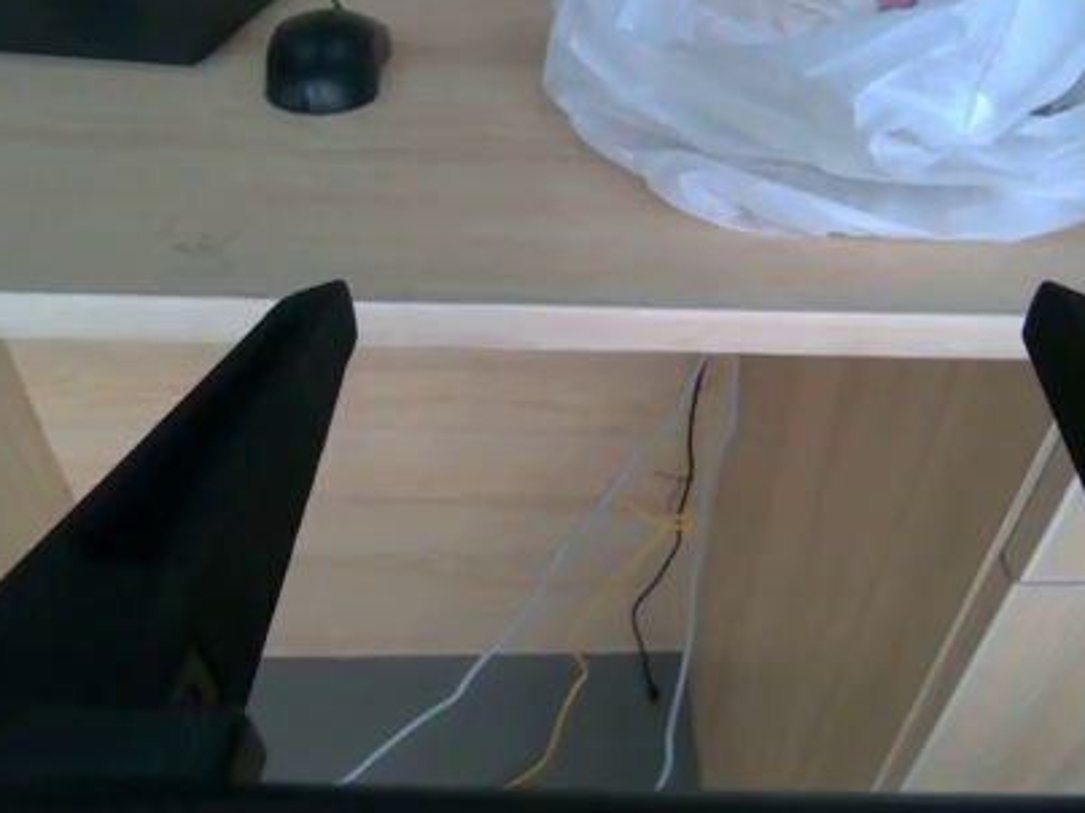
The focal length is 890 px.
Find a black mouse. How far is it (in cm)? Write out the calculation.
Location: (329, 47)
Opposite edges: (267, 61), (386, 61)
Span in the image = 386 - 267 = 119 px
Physical span ≈ 5.3 cm
Distance from the camera = focal length * physical span / span in the image = 890 * 5.3 / 119 = 39.6 cm
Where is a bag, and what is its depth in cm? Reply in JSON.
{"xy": [862, 47], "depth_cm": 31.2}
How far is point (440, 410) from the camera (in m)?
0.96
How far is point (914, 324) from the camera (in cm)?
30.6
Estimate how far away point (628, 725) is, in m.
1.16
